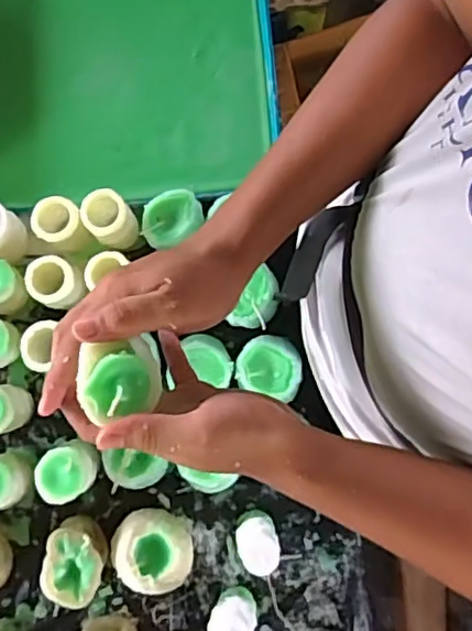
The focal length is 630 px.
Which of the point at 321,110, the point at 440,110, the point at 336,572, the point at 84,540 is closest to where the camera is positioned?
the point at 440,110

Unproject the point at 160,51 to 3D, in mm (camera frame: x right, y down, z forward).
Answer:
(-102, -354, 801)

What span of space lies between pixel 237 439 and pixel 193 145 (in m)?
0.497

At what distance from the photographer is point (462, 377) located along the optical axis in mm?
385

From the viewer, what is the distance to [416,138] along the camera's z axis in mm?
406

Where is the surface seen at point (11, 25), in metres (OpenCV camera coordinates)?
(-0.301, -0.386, 0.785)

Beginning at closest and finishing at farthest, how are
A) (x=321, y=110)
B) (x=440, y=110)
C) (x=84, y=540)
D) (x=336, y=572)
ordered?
(x=440, y=110)
(x=321, y=110)
(x=84, y=540)
(x=336, y=572)

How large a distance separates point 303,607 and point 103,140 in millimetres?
584

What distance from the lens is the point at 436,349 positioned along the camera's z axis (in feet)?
1.304

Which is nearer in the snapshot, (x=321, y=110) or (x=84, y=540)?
(x=321, y=110)

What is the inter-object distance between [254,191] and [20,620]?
563 millimetres

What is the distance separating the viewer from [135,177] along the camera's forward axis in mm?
781

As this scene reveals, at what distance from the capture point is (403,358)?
1.411 feet

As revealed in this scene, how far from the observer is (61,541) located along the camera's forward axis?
684 mm

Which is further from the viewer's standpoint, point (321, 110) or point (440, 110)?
point (321, 110)

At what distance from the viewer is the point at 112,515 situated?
0.751 meters

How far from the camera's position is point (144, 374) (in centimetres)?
40.1

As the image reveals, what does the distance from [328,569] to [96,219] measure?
1.498 feet

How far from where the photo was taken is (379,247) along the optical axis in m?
0.432

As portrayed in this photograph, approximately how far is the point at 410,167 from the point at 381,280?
0.077 metres

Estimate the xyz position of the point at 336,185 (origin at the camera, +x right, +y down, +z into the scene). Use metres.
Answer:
(0.071, -0.094, 0.446)

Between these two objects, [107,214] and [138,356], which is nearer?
[138,356]

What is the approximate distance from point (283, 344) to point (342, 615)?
0.952 feet
